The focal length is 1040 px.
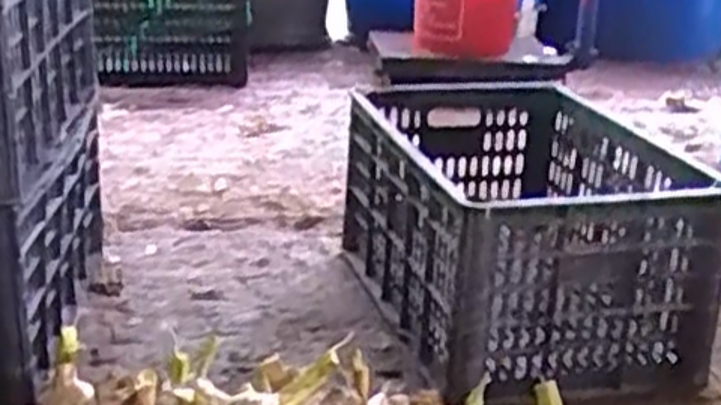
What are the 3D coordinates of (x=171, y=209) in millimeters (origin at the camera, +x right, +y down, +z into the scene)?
(-304, 11, 1663)

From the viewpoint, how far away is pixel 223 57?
2.909 m

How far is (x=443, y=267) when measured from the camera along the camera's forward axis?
1142mm

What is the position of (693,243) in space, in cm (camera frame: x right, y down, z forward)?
(35.1, 4.4, 111.0)

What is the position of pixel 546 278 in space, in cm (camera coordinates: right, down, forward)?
(18.7, 7.7, 105.8)

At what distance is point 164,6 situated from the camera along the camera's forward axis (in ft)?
9.040

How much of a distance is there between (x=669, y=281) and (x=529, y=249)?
186mm

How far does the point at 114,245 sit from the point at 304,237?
0.928 feet

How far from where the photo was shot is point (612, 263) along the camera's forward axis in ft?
3.551

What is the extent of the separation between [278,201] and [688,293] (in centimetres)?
78.1

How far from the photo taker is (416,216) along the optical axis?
1205 mm

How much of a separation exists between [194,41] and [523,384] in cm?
191.8

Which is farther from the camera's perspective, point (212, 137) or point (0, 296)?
point (212, 137)

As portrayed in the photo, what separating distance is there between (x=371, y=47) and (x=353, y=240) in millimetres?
1519

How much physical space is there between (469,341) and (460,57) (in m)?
1.749

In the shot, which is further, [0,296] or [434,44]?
[434,44]

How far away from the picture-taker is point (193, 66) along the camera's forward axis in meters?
2.800

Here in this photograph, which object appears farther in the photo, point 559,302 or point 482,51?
point 482,51

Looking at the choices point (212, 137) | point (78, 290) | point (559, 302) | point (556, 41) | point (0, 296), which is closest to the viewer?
point (0, 296)

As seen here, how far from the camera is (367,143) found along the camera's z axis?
137.2 cm

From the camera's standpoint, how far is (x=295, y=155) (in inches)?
79.07

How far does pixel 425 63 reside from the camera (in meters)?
2.698

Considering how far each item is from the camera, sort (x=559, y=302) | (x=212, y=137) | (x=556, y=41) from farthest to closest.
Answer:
(x=556, y=41)
(x=212, y=137)
(x=559, y=302)
